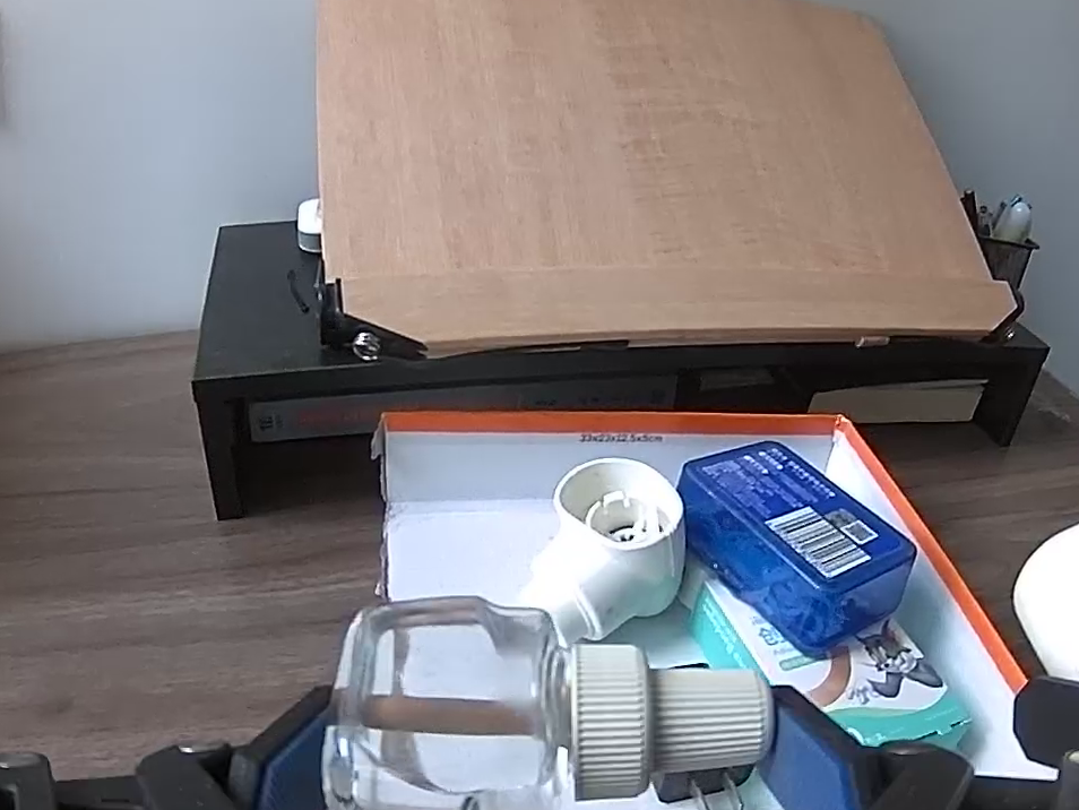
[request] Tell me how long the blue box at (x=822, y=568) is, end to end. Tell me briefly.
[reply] I'd put the blue box at (x=822, y=568) at 0.098 m.
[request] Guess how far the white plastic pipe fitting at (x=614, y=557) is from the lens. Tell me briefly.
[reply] Close to 0.311 m.
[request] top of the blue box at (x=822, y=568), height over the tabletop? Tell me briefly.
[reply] It reaches 0.068 m.
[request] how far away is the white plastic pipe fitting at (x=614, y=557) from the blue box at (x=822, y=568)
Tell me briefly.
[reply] Approximately 0.076 m.
